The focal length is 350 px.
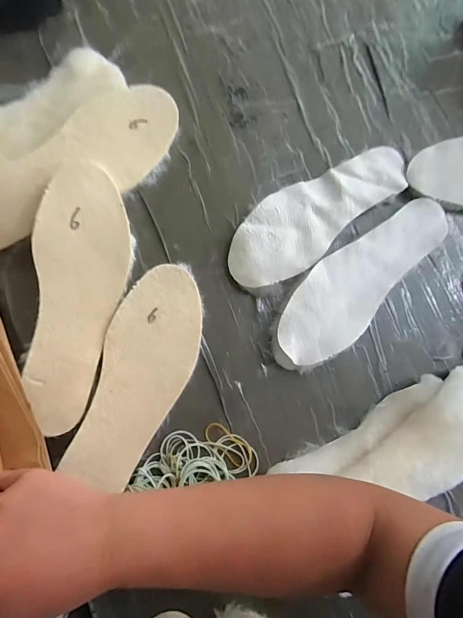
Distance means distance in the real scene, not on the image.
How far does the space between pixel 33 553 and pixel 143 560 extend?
6.9 centimetres

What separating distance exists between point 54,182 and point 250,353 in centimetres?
27.3

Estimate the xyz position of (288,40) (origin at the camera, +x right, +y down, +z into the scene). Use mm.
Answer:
(75, -360, 479)

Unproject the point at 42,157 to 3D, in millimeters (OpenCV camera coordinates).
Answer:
(-201, -161, 366)

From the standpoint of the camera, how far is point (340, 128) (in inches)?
18.37

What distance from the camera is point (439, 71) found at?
49.6 centimetres

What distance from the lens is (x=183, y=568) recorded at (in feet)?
0.754

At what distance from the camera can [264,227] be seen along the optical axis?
405mm

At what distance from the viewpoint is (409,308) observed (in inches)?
16.96

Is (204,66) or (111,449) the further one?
(204,66)

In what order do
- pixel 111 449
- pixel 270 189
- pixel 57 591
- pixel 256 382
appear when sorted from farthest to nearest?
pixel 270 189 → pixel 256 382 → pixel 111 449 → pixel 57 591

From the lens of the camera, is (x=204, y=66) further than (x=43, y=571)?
Yes

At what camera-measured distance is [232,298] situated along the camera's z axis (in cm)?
40.2

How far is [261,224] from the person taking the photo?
40.5 centimetres

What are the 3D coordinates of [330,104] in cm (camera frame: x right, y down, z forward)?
(13.1, -27.0, 47.0)

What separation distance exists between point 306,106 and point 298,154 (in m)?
0.068

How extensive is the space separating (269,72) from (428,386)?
43.4 cm

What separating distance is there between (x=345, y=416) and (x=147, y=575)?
255mm

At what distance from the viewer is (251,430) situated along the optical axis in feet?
1.240

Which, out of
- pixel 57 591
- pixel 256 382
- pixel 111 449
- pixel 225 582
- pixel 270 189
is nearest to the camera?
pixel 57 591

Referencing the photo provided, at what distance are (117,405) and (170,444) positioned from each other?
71 millimetres

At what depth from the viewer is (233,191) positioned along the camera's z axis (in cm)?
43.1

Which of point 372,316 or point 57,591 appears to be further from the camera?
point 372,316
